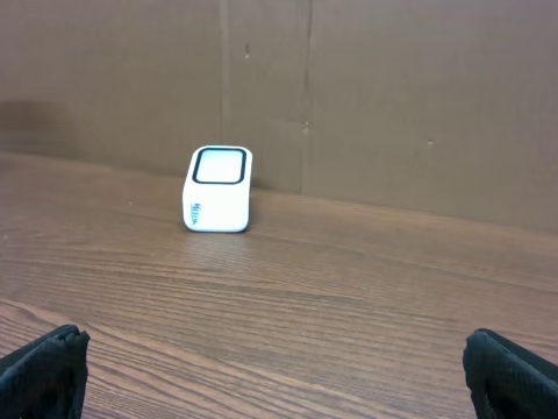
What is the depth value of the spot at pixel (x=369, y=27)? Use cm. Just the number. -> 52.6
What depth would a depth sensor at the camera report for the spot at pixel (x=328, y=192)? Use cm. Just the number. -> 64.6
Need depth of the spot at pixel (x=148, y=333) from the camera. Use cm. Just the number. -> 35.0
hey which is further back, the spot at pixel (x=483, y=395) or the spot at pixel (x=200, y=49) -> spot at pixel (x=200, y=49)
